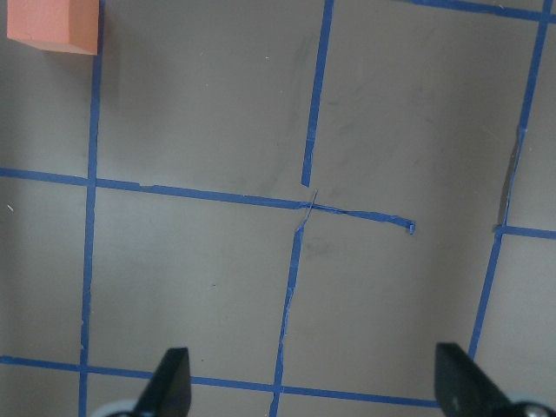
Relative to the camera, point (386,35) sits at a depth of 437 millimeters.
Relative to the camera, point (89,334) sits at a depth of 496 millimeters.
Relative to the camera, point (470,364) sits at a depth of 127 millimeters.
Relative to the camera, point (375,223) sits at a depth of 475 millimeters.
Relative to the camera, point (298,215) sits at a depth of 472 millimeters.
